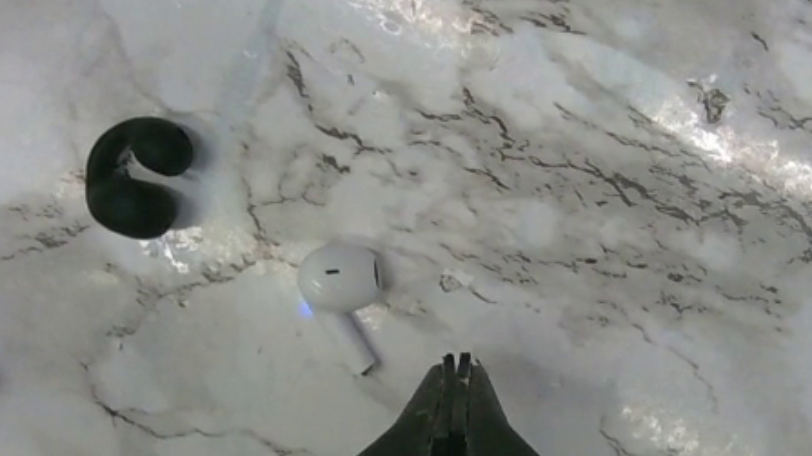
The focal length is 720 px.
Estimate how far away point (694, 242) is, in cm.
16.0
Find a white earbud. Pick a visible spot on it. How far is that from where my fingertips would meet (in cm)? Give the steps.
Where the fingertips would meet: pixel (458, 383), depth ≈ 14.9 cm
White earbud: pixel (340, 280), depth ≈ 16.6 cm
Ahead = object depth − fingertip depth = 16.6 − 14.9 = 1.7 cm
Right of the fingertips ≈ -2.8 cm
Down from the fingertips ≈ -2.2 cm
Total distance = √(ahead² + right² + down²) = √(1.7² + (-2.8)² + (-2.2)²) = 3.9 cm
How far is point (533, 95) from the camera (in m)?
0.155
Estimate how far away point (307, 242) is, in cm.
16.5
